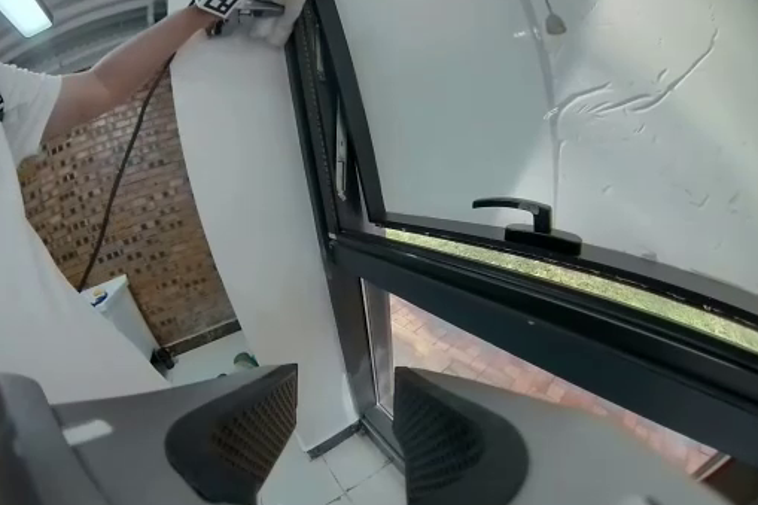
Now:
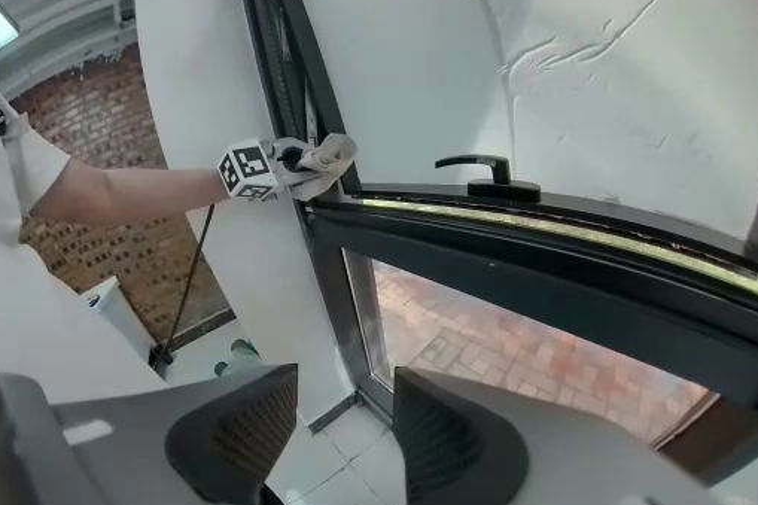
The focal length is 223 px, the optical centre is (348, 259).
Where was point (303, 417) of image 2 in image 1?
[301, 441]
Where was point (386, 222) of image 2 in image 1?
[413, 261]
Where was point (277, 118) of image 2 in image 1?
[306, 137]
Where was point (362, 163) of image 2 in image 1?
[389, 192]
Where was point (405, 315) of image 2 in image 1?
[415, 342]
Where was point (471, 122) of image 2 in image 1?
[513, 165]
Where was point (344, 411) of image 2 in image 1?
[345, 439]
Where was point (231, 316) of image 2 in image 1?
[237, 327]
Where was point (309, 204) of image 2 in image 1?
[331, 230]
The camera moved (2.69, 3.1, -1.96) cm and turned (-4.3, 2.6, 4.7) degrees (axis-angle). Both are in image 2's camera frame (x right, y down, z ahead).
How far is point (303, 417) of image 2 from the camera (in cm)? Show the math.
Match in image 1: (301, 441)
Lens distortion: too large to triangulate
Depth by eye ≈ 82.2 cm
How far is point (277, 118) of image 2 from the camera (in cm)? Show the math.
Match in image 1: (306, 137)
Lens distortion: too large to triangulate
Depth by eye ≈ 45.4 cm
